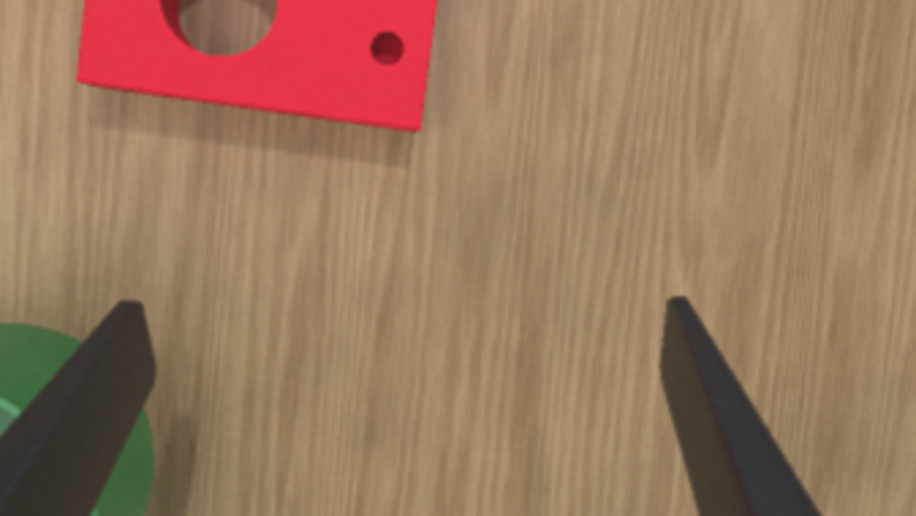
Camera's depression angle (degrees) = 80
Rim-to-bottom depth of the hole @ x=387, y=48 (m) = 0.01
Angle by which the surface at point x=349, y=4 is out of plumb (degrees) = 90
